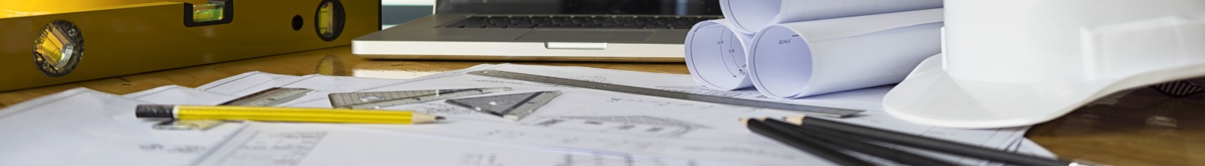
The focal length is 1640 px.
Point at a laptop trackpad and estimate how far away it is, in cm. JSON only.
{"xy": [586, 35], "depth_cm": 129.2}
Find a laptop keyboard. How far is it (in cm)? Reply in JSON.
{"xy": [586, 20], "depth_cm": 145.1}
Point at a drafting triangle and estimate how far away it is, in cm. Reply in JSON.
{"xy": [506, 103], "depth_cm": 99.2}
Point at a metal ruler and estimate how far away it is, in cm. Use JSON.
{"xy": [672, 95], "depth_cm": 105.1}
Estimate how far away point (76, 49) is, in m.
1.106
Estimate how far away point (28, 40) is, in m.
1.065
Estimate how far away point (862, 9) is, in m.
1.065
